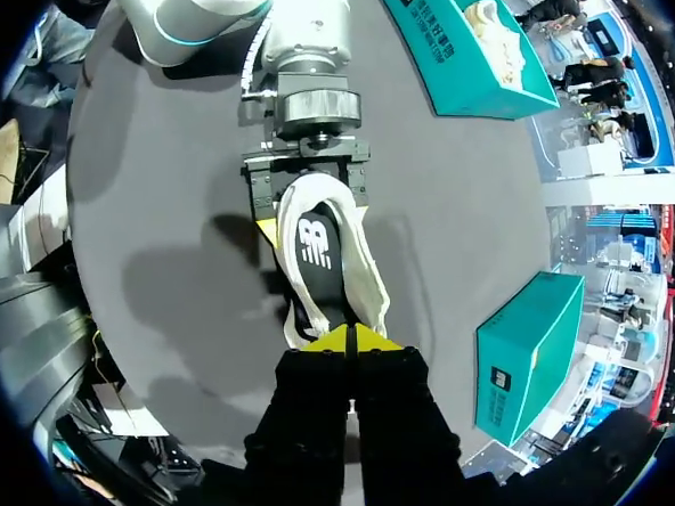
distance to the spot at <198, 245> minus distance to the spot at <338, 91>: 0.106m
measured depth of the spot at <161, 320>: 0.246m
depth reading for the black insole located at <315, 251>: 0.259m
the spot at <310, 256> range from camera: 0.258m
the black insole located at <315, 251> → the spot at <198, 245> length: 0.143m
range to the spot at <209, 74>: 0.229m
